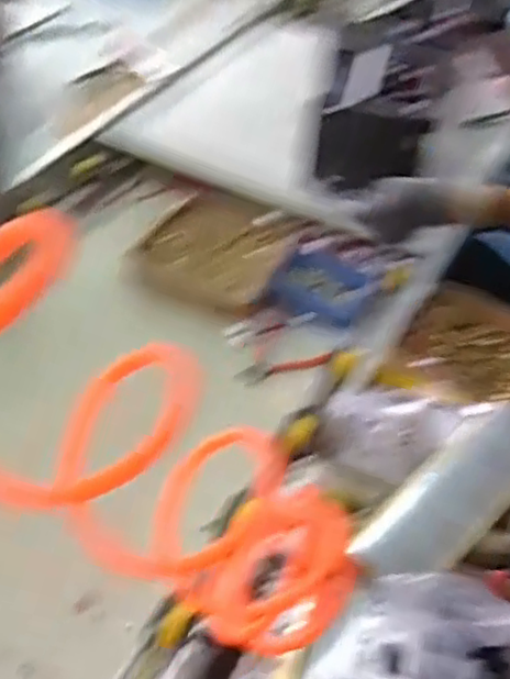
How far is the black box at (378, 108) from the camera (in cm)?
119.8
